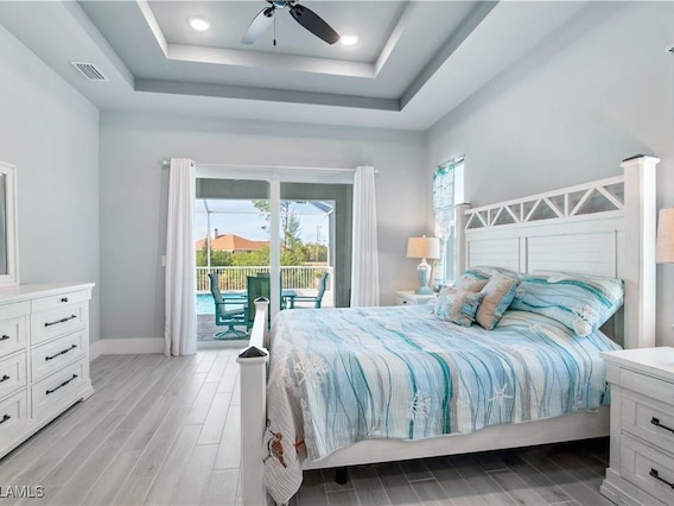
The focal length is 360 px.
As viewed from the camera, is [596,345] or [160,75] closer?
[596,345]

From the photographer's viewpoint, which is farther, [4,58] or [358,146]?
[358,146]

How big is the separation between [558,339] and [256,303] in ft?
6.65

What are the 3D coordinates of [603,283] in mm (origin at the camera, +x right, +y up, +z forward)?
(1566, -178, 2079)

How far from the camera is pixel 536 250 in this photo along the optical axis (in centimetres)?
278

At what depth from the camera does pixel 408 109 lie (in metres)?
4.18

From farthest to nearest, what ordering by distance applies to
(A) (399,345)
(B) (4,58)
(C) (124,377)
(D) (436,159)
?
(D) (436,159)
(C) (124,377)
(B) (4,58)
(A) (399,345)

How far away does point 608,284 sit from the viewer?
2.06m

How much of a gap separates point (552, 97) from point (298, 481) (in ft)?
10.2

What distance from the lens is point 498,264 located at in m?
3.21

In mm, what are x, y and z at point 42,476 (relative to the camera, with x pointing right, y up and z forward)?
(-1576, -1196, 1930)

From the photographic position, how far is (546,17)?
2.55m

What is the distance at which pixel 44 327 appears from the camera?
2502 mm

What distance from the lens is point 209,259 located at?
458cm

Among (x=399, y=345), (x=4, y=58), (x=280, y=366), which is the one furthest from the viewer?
(x=4, y=58)

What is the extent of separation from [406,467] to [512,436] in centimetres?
60

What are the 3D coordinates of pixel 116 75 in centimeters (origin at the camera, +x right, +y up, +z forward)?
(-207, 167, 338)

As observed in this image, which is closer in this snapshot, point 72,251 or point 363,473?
point 363,473

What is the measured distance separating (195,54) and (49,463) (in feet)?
11.1

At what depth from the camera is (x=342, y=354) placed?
5.80ft

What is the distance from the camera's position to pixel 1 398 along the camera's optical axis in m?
2.11

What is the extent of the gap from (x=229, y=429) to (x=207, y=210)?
2900mm

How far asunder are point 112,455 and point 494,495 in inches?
84.0
